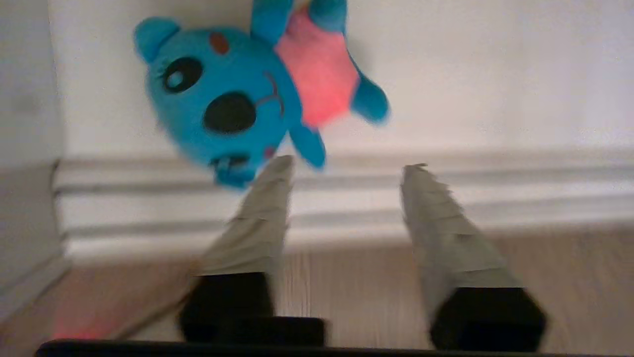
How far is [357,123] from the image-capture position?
345 mm

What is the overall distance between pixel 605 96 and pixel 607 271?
1.130ft

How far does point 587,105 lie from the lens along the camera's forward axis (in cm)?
40.2

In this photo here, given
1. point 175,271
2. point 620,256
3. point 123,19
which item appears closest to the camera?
point 123,19

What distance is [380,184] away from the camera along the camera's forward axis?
1.219 ft

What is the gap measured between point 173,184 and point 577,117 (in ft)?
1.616

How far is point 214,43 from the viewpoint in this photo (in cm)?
21.7

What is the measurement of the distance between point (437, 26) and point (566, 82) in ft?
0.621

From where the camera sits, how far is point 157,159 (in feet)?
1.045

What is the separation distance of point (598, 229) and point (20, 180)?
2.548ft

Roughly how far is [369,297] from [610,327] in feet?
1.600

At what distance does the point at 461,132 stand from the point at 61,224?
0.435 meters

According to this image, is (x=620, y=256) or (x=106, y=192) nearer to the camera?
(x=106, y=192)

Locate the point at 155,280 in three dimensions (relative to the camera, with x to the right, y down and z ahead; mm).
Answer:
(-206, 125, 406)

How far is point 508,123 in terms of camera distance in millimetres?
384

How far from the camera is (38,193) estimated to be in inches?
10.61

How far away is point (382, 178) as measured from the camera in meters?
0.371

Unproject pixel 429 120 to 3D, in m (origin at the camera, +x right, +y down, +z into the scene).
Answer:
(0.128, -0.070, 0.363)

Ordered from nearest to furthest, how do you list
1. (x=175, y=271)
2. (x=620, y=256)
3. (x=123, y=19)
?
(x=123, y=19)
(x=175, y=271)
(x=620, y=256)

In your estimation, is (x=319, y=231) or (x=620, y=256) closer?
(x=319, y=231)

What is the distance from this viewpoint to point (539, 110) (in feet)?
1.278

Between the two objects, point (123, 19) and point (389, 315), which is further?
point (389, 315)

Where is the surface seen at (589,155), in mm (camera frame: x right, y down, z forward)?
(370, -36, 430)
